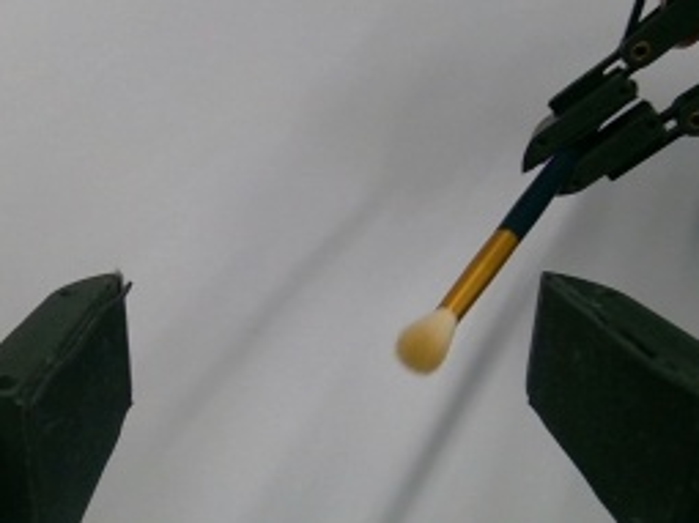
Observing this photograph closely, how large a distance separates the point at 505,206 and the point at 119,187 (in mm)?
186

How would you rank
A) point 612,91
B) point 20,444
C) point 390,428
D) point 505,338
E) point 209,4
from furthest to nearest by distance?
point 209,4 > point 505,338 > point 390,428 > point 612,91 > point 20,444

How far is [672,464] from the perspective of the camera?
0.075 metres

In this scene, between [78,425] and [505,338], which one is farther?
[505,338]

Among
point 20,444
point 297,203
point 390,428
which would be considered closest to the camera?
point 20,444

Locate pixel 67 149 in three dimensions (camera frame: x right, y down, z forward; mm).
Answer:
(-138, -55, 276)

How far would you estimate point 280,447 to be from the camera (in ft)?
0.701

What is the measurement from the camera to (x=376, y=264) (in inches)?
10.59

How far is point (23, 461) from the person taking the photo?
61mm

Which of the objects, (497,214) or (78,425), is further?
(497,214)

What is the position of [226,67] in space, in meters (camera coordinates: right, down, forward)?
(-0.069, -0.109, 0.328)

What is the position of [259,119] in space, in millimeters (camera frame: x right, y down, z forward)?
(-48, -74, 309)

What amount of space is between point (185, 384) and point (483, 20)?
0.301m

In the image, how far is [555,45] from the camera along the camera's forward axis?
1.277 feet

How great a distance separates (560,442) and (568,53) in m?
0.344

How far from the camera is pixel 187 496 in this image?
19.7 centimetres

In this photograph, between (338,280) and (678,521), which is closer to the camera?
(678,521)

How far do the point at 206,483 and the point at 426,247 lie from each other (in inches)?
5.59

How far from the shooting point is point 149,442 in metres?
0.205

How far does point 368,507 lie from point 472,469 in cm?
4.2

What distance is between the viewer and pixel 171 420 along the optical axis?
21.1 cm

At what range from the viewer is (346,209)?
0.284 meters

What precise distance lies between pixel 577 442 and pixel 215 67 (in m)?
0.291
